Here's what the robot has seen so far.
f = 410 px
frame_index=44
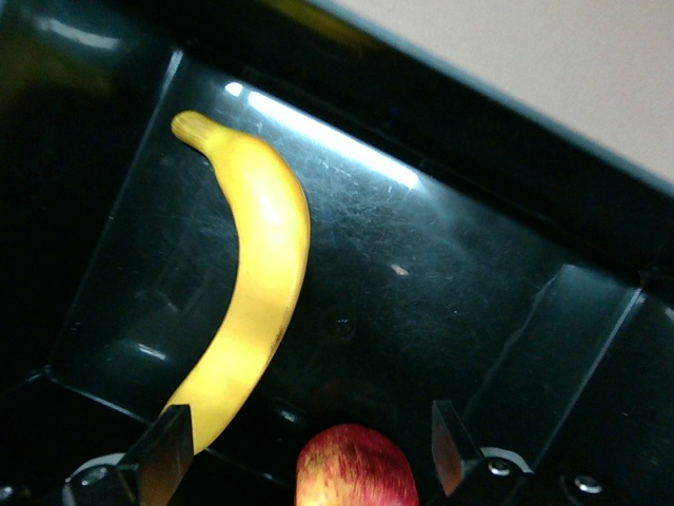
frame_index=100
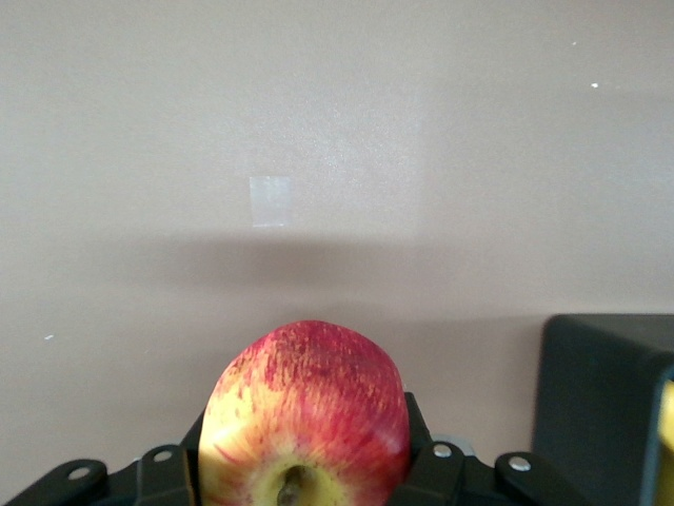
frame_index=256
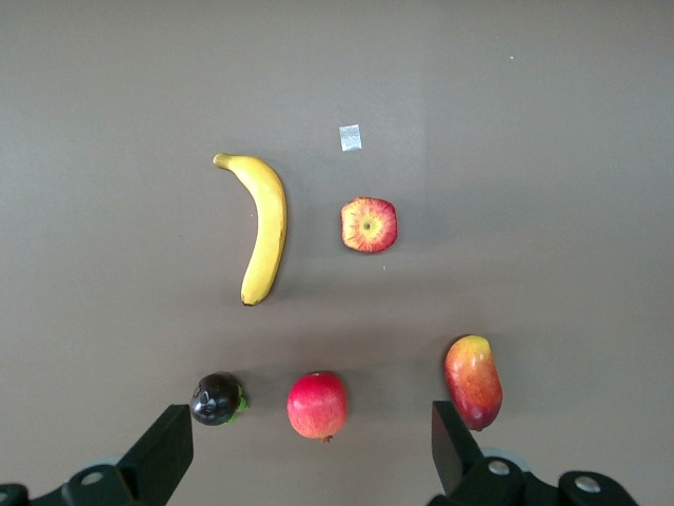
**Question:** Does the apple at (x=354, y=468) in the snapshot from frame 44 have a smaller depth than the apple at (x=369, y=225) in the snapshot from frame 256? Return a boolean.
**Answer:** True

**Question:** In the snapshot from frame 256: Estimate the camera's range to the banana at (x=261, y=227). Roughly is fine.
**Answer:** Approx. 489 mm.

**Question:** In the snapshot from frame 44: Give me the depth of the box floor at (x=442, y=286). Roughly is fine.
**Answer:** Approx. 241 mm.

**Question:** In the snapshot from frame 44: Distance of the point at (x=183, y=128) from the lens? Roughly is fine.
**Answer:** Approx. 210 mm.

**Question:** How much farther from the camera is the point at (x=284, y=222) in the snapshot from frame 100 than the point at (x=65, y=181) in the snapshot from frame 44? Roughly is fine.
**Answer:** 59 mm.

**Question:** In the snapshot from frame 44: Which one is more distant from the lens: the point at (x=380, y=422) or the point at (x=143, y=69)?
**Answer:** The point at (x=380, y=422).

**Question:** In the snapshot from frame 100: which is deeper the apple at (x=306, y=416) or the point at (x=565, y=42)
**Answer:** The point at (x=565, y=42).

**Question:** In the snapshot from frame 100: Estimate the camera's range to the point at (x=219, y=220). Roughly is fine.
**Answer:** Approx. 243 mm.

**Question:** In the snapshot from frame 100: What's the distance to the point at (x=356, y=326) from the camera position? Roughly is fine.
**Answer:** Approx. 260 mm.

